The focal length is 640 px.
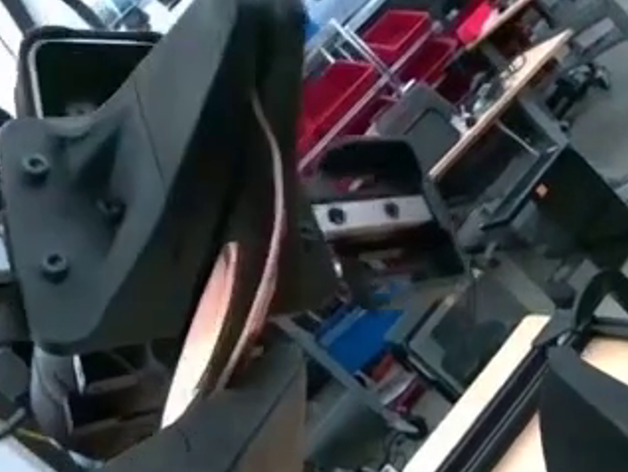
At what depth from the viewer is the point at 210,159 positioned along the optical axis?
110 mm

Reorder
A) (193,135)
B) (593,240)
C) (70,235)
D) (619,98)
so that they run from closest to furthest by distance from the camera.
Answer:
(193,135) < (70,235) < (593,240) < (619,98)

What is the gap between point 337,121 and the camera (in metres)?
4.171

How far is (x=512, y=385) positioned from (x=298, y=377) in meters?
0.778

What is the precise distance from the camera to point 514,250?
2.679m

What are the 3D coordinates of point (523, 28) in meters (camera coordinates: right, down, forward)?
(1.337, -1.315, 4.019)

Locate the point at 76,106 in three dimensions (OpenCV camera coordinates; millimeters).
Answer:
(-70, -38, 197)

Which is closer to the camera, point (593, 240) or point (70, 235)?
point (70, 235)

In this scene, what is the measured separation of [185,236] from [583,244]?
289.1 cm

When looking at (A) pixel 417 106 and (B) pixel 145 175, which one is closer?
(B) pixel 145 175

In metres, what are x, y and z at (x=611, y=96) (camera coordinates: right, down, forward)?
(2.119, -0.995, 4.442)

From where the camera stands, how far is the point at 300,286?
0.467ft

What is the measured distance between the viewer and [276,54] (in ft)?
0.330

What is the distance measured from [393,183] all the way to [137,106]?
111 mm

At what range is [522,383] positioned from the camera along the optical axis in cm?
78.4

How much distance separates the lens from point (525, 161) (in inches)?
134.35

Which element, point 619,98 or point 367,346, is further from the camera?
point 619,98

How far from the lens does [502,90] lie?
329.8 centimetres

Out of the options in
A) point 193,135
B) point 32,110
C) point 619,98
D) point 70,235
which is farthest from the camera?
point 619,98

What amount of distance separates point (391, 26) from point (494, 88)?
142.0 cm

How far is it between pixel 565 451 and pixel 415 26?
4.741 metres

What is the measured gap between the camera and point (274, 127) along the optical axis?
0.107 metres

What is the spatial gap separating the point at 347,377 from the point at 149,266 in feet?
9.162
